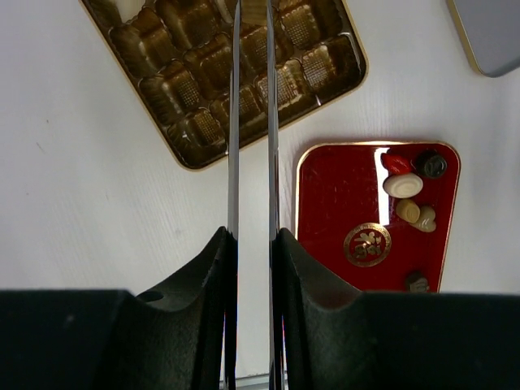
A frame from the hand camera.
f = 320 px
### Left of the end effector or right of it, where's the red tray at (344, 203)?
Right.

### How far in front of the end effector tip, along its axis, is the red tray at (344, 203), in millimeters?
About 134 millimeters.

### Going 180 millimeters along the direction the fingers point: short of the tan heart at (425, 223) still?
No.

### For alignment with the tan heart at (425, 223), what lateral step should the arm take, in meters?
0.183 meters right.

